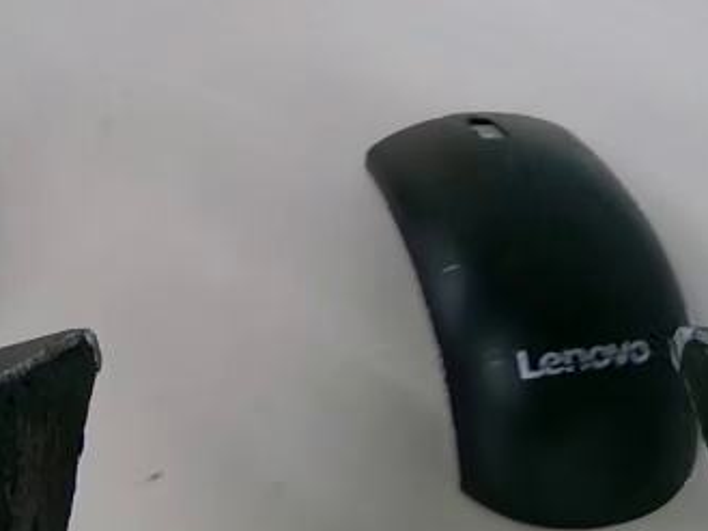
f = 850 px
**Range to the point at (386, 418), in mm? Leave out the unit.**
176

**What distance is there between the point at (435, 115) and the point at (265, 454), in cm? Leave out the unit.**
11.1

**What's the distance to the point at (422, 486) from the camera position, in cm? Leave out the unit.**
16.6

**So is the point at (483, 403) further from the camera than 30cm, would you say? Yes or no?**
No.

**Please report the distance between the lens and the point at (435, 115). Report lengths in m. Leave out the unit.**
0.233

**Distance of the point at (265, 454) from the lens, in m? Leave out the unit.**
0.166

